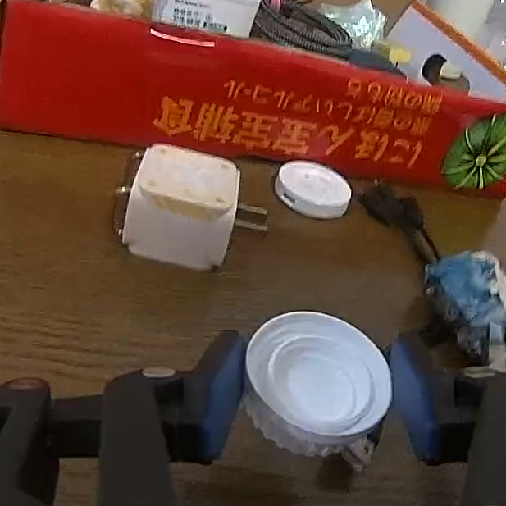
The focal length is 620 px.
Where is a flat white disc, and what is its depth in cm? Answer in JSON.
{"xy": [314, 190], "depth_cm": 31.4}
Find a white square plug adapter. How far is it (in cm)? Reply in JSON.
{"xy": [181, 209], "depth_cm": 23.2}
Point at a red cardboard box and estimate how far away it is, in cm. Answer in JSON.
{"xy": [247, 107], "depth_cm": 30.9}
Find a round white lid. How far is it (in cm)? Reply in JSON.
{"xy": [318, 385], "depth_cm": 14.0}
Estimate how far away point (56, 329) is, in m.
0.197
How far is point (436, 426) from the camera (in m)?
0.098
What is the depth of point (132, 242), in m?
0.239
